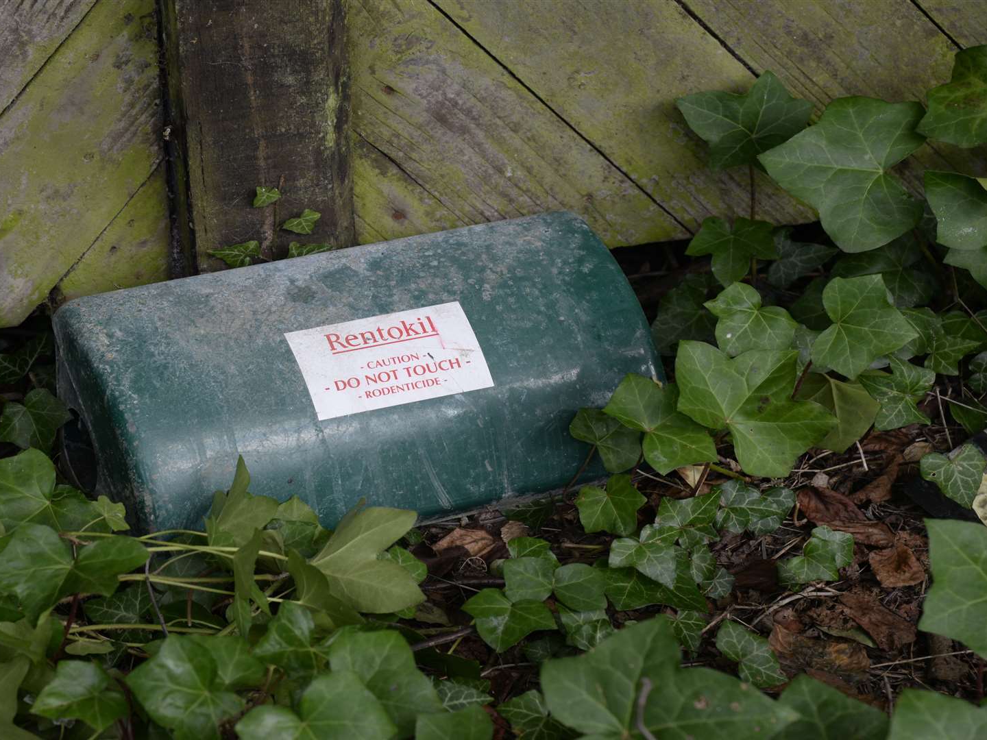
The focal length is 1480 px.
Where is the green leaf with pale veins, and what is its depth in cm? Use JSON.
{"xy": [853, 170], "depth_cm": 79.8}
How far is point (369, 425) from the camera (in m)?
0.73
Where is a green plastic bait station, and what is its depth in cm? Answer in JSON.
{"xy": [356, 371], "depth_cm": 73.7}
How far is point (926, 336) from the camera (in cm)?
83.5
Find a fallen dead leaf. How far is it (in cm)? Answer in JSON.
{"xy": [878, 621], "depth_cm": 74.3}
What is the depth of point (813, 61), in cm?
85.0
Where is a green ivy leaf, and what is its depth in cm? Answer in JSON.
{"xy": [666, 699], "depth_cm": 55.1}
